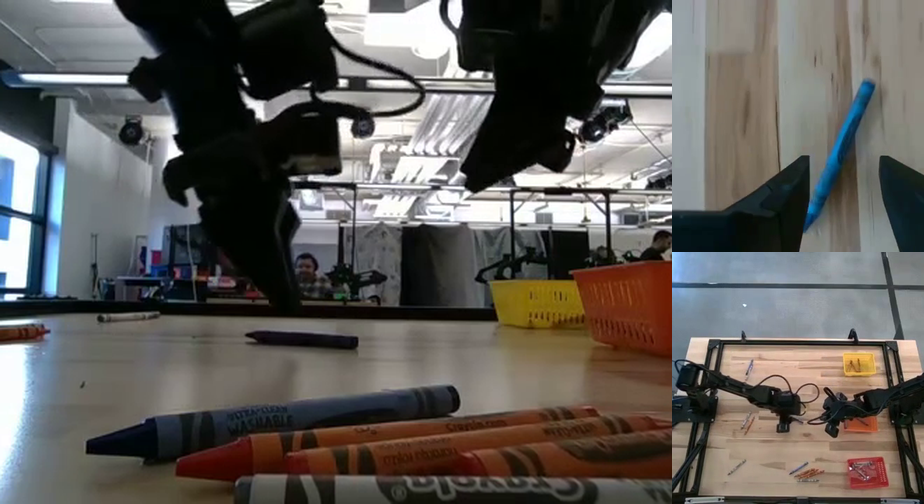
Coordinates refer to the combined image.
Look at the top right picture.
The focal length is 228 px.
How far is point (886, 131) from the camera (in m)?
0.136
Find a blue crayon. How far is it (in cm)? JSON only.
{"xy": [840, 150], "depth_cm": 12.9}
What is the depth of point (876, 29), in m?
0.141
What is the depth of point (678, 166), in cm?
13.0
